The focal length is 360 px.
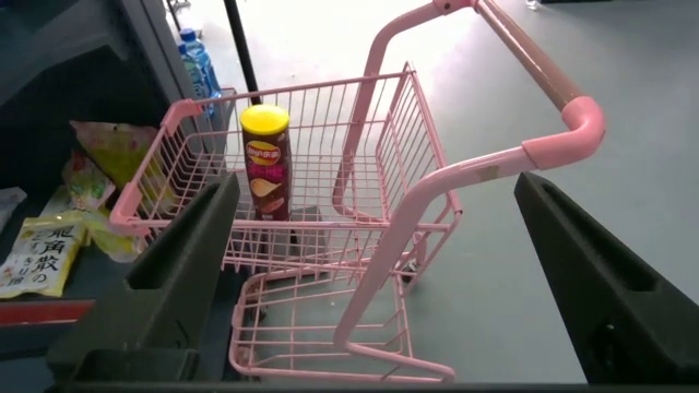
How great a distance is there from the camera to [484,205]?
1338 millimetres

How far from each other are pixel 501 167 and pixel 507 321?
0.910 meters

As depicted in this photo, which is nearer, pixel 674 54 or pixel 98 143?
pixel 98 143

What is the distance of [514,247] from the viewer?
122.7 centimetres

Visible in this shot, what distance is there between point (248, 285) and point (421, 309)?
52.6 centimetres

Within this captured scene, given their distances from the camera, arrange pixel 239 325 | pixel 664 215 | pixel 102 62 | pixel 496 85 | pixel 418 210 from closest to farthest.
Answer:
pixel 418 210 < pixel 102 62 < pixel 239 325 < pixel 664 215 < pixel 496 85

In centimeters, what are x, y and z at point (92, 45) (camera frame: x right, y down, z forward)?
(-34.6, -20.3, 48.3)

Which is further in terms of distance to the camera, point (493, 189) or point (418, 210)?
point (493, 189)

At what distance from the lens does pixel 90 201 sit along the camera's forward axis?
0.551 metres

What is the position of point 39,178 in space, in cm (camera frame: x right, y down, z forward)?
(-66.1, -3.7, 76.5)

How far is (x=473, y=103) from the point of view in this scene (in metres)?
1.858

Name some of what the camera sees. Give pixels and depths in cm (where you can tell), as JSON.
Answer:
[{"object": "can", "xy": [265, 162], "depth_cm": 51.7}, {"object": "cart", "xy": [546, 130]}]

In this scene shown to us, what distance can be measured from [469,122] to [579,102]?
1492 millimetres

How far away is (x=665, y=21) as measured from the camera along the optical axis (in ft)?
7.767

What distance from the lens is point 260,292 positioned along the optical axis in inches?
42.17

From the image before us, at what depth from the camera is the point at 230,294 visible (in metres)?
0.992

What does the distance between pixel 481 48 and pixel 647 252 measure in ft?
4.853

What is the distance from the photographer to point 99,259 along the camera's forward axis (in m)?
0.661
